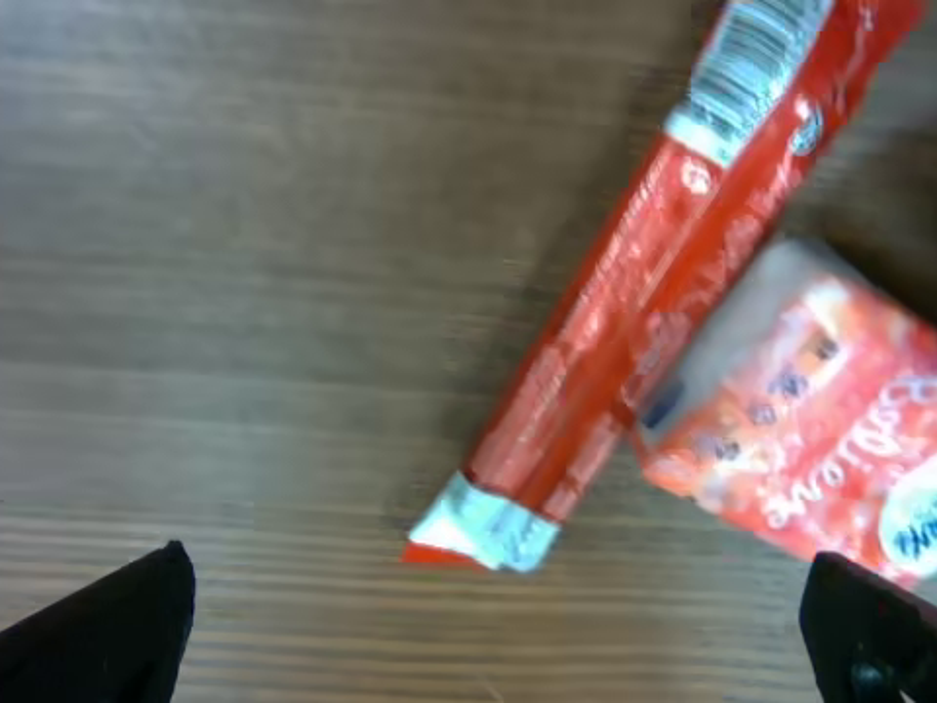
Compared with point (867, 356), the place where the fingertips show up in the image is lower.
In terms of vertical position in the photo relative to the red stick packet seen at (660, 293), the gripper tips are further down.
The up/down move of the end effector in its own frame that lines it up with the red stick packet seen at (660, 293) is 1.2 inches up.
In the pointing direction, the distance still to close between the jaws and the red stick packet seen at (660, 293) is 1.7 inches.
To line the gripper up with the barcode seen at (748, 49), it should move 1.7 inches to the right and 2.9 inches up.
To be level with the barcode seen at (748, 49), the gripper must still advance 1.8 inches.
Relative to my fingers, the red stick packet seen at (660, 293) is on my right.
